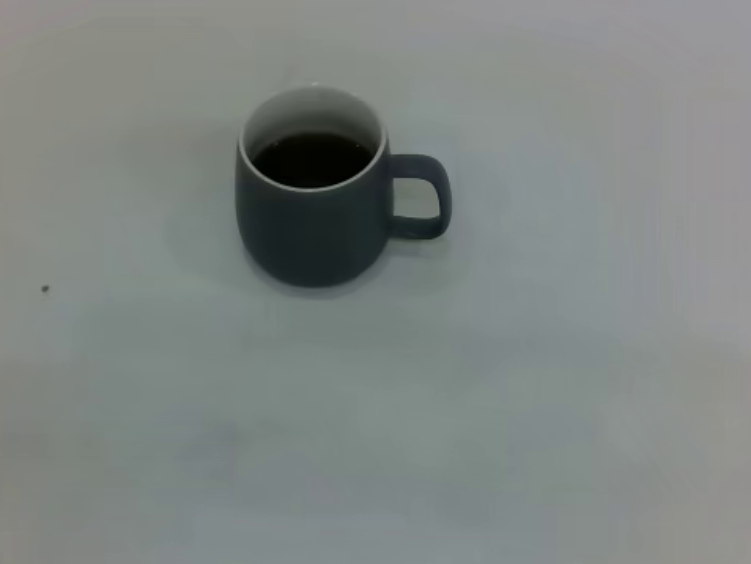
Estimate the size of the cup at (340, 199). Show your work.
Physical size ≈ 11.5 cm
Edges: (286, 90), (372, 263)
Size in the image = √((372 − 286)² + (263 − 90)²) = 193 px
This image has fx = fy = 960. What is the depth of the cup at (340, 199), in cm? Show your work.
Distance = focal length × physical size ÷ size in the image = 960 × 11.5 ÷ 193 = 57.2 cm
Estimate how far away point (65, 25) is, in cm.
71.9
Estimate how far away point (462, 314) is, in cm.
58.2
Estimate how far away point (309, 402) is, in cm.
55.1
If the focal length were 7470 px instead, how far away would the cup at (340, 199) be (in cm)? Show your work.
Distance = focal length × physical size ÷ size in the image = 7470 × 11.5 ÷ 193 = 445.1 cm
